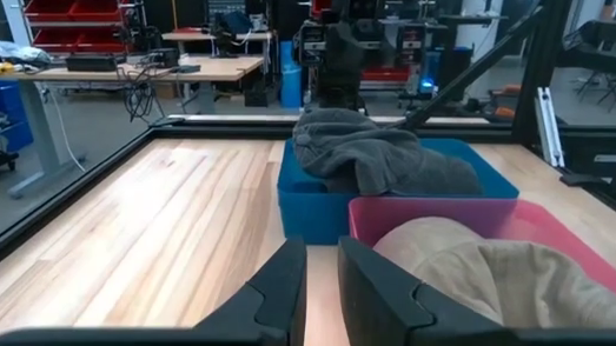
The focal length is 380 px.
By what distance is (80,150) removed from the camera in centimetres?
287.6

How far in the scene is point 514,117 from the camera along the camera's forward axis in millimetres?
753

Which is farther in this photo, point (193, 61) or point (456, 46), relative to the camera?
point (456, 46)

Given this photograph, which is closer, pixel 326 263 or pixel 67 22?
pixel 326 263

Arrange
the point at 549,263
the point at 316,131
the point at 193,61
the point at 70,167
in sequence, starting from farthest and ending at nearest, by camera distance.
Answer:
the point at 70,167 → the point at 193,61 → the point at 316,131 → the point at 549,263

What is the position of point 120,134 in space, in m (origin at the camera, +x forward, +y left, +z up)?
(3.213, 1.616, 0.330)

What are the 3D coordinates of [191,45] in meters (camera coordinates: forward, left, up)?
(3.495, 1.075, 1.172)

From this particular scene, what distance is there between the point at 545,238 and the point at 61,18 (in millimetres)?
4492

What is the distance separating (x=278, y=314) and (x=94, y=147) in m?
3.339

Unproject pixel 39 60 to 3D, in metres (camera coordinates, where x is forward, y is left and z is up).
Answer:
(2.197, 1.598, 0.670)

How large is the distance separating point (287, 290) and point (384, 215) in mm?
327

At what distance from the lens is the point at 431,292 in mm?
71

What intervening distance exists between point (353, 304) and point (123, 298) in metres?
0.323

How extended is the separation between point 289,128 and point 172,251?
1.407ft

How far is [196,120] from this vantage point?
0.832m

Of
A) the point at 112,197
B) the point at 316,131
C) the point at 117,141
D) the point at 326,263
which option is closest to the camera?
the point at 326,263

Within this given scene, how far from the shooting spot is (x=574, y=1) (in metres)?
0.662

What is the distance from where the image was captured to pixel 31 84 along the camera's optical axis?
244.5cm

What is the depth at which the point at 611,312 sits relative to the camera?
0.240m

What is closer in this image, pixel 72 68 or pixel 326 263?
pixel 326 263

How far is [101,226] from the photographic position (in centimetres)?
45.4

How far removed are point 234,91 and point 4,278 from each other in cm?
209.6

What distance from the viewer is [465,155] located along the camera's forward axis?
1.721ft
